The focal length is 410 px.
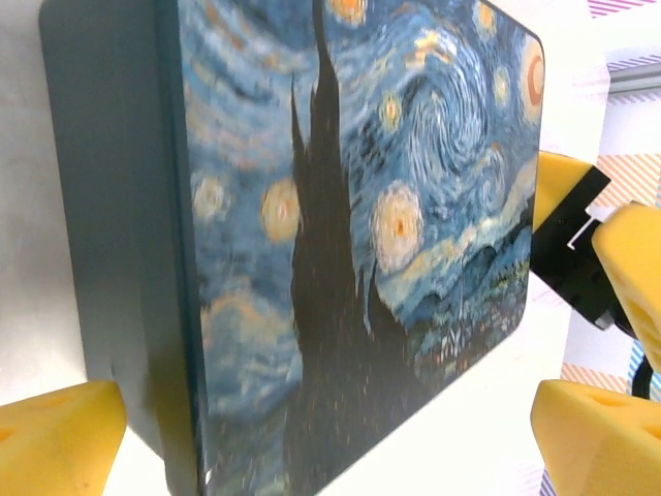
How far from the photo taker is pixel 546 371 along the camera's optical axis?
0.539 metres

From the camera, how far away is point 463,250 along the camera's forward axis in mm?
136

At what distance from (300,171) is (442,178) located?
0.187ft

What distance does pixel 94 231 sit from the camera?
3.87 inches

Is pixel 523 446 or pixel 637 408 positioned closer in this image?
pixel 637 408

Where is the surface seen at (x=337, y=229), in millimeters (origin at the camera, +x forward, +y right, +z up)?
(89, 3, 4)

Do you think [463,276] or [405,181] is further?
[463,276]

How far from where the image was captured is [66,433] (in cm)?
7.4

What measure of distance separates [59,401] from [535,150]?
18.9 cm

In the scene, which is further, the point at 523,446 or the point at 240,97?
the point at 523,446

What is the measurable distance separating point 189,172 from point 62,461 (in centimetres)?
5.8

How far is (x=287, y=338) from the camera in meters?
0.082

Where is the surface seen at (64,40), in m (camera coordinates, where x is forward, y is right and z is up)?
(0.094, -0.061, 0.049)

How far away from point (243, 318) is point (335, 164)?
0.122 ft

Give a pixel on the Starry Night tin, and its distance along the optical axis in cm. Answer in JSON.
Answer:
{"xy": [341, 238], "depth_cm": 9.0}

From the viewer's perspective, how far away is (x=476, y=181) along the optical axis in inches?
5.36

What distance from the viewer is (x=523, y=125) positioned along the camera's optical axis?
0.529 feet

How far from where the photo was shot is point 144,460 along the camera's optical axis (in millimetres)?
142
